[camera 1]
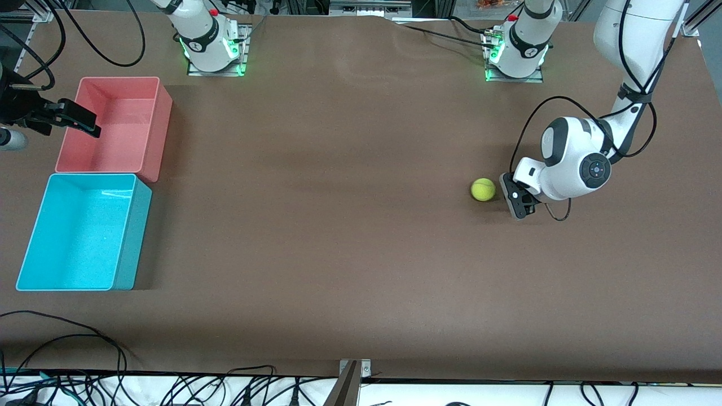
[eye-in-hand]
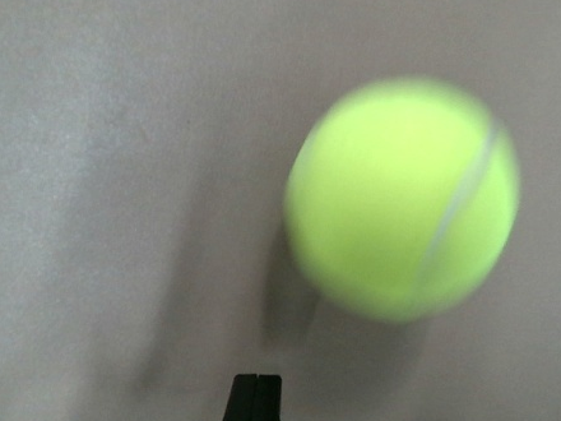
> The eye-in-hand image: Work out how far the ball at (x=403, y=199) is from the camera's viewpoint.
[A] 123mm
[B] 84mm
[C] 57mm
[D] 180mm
[A]
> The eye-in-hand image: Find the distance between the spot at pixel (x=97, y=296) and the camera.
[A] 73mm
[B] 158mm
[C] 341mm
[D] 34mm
[B]
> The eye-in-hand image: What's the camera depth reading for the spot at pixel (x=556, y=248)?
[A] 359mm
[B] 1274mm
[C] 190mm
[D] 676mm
[C]
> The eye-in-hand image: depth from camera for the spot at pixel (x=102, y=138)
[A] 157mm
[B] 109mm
[A]
